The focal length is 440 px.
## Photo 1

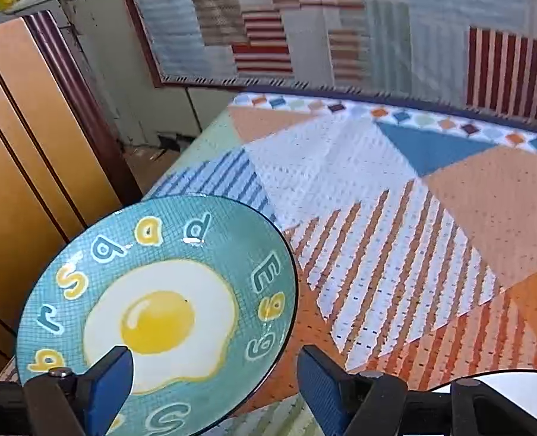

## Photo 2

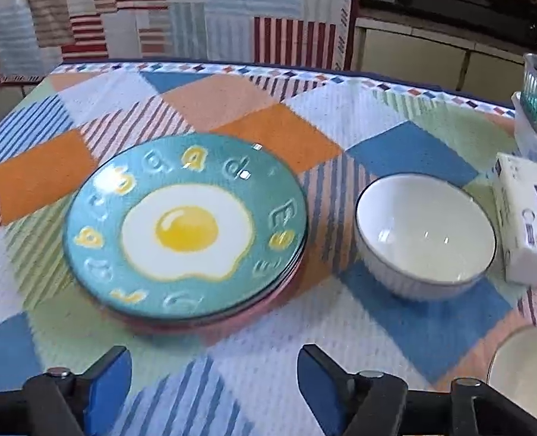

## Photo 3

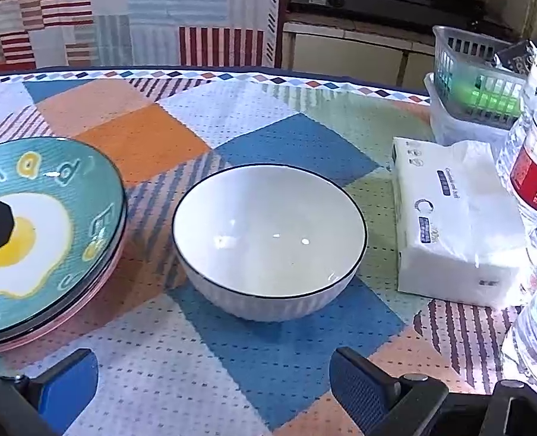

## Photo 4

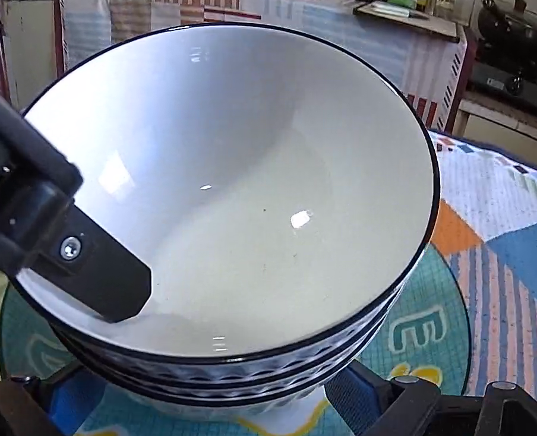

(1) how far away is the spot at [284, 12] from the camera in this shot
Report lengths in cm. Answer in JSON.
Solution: {"result_cm": 115.2}
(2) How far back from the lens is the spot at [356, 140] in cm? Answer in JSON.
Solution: {"result_cm": 13.5}
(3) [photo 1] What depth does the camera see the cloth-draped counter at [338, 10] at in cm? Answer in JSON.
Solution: {"result_cm": 108.7}
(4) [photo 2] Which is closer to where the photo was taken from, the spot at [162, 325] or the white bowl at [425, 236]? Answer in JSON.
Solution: {"result": "spot at [162, 325]"}
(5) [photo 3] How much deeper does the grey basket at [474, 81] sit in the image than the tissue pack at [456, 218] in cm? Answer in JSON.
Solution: {"result_cm": 8.3}
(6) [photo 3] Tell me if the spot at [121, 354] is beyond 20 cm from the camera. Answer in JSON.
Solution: {"result": true}
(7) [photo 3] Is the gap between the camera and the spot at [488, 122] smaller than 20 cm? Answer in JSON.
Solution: {"result": false}
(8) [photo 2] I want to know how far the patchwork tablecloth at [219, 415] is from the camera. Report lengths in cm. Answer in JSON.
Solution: {"result_cm": 28.8}
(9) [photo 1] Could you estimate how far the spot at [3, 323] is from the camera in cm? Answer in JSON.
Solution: {"result_cm": 47.1}
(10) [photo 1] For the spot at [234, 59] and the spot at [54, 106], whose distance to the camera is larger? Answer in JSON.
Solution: {"result": "spot at [234, 59]"}
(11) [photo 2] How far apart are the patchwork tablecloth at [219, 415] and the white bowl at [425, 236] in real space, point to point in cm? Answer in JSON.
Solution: {"result_cm": 22.6}
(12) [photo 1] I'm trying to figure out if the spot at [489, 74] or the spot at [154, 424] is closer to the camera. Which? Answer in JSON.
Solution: {"result": "spot at [154, 424]"}
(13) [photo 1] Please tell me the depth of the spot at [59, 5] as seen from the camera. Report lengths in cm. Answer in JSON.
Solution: {"result_cm": 150.6}
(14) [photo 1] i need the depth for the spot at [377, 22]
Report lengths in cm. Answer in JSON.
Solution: {"result_cm": 106.1}
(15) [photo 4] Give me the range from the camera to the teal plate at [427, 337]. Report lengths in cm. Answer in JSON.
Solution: {"result_cm": 19.2}
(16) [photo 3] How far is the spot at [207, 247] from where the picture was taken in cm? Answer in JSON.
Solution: {"result_cm": 28.9}
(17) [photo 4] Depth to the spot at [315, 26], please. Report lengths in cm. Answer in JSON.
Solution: {"result_cm": 113.8}
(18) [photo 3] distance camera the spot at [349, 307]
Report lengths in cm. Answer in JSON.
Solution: {"result_cm": 30.3}
